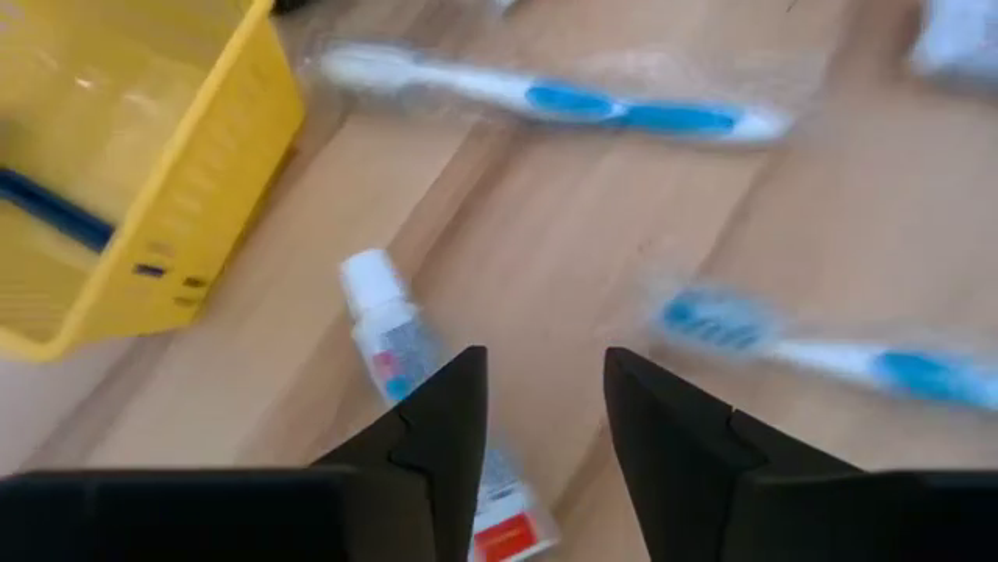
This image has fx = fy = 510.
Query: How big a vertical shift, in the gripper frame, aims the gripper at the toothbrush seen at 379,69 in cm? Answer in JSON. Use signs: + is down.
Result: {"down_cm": -6.6}
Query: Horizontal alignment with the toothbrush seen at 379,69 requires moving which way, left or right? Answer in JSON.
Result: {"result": "left"}
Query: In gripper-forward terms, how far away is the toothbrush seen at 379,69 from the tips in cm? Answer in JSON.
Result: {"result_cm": 9.0}
